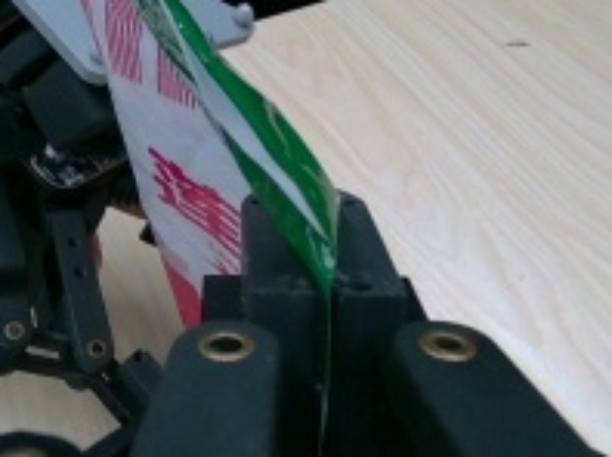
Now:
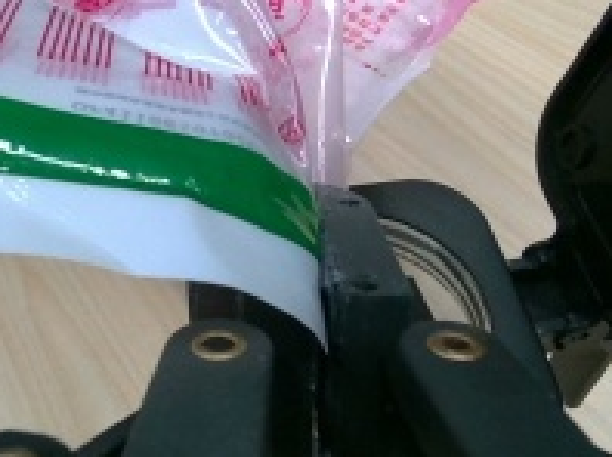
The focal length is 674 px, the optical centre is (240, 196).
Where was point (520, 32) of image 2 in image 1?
out of view
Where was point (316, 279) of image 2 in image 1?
moved
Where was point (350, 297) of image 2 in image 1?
on the gripper
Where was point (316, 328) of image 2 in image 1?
moved
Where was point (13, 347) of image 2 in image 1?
out of view
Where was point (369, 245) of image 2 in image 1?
on the gripper
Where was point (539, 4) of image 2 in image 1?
out of view
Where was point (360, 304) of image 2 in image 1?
on the gripper
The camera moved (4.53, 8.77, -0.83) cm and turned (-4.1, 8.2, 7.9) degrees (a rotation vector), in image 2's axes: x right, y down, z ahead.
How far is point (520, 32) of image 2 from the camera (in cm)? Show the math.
In image 1: out of view, so can't triangulate
Depth ≈ 33.4 cm
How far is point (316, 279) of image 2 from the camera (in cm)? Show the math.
In image 1: it moved, so can't triangulate
Depth ≈ 8.4 cm
